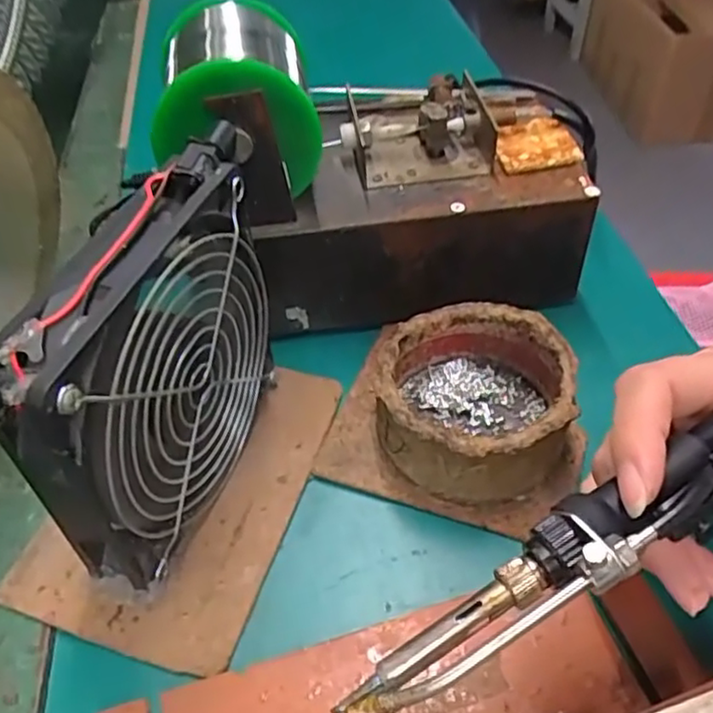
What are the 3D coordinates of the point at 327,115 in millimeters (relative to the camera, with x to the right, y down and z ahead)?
(-16, -135, 371)

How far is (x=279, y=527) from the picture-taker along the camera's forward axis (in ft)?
0.906

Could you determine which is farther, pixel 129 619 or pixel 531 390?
pixel 531 390

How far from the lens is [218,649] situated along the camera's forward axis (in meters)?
0.243

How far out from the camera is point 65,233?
426mm

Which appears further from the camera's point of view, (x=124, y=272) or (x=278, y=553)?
(x=278, y=553)

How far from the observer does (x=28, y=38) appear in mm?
476

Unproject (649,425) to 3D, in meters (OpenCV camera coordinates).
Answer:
(0.084, 0.020, 0.189)

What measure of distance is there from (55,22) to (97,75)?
6.4 centimetres

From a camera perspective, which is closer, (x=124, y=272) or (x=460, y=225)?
(x=124, y=272)

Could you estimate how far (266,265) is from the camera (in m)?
0.315

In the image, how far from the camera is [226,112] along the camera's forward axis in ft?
0.855

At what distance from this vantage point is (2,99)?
247 mm

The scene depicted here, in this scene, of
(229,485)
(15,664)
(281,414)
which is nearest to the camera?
(15,664)

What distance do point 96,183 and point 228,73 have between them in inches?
9.66

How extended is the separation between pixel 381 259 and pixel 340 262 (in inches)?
0.78

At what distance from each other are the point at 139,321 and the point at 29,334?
0.030 meters

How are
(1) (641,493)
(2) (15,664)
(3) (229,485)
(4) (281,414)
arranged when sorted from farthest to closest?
(4) (281,414), (3) (229,485), (2) (15,664), (1) (641,493)

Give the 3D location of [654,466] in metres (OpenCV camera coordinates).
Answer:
(0.082, 0.030, 0.182)

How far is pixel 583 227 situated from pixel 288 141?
0.482 ft

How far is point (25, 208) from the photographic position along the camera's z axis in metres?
0.302

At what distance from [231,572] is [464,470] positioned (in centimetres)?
10.0

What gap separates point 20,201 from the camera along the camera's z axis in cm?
29.9
